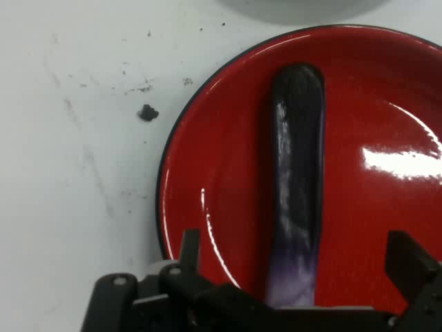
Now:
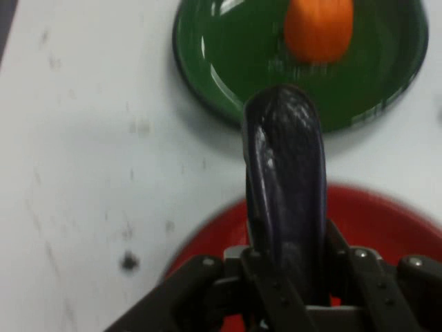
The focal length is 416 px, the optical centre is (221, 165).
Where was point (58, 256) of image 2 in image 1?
[77, 109]
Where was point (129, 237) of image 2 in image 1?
[147, 91]
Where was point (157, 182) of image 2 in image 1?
[174, 40]
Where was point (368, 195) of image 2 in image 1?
[392, 30]
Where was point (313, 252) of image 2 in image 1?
moved
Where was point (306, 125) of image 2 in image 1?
moved
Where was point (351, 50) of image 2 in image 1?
out of view
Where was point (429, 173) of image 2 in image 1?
out of view
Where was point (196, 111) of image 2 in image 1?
out of view
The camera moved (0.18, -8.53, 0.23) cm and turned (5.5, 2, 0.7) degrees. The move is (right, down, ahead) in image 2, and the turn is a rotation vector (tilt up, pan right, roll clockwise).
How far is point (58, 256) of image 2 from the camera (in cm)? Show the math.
In image 1: (77, 109)
Lens distortion: small
With the camera's turn undone = (77, 109) rotated by (-5.5, -2, -0.7) degrees = (61, 151)
Disparity in y = 151 - 256 = -105 px
Pixels from centre = 151 - 165 = -14 px
Depth = (focal length * move down - pixels from centre * move ahead) / disparity = (416 * (-8.53) - (-14) * 0.23) / (-105) = (-3548.48 - (-3.22)) / (-105) = -3545.26 / (-105) = 33.8 cm
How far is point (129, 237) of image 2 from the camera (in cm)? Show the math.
In image 1: (147, 91)
Lens distortion: small
With the camera's turn undone = (147, 91) rotated by (-5.5, -2, -0.7) degrees = (132, 132)
Disparity in y = 132 - 237 = -105 px
Pixels from centre = 132 - 165 = -33 px
Depth = (focal length * move down - pixels from centre * move ahead) / disparity = (416 * (-8.53) - (-33) * 0.23) / (-105) = (-3548.48 - (-7.59)) / (-105) = -3540.89 / (-105) = 33.7 cm
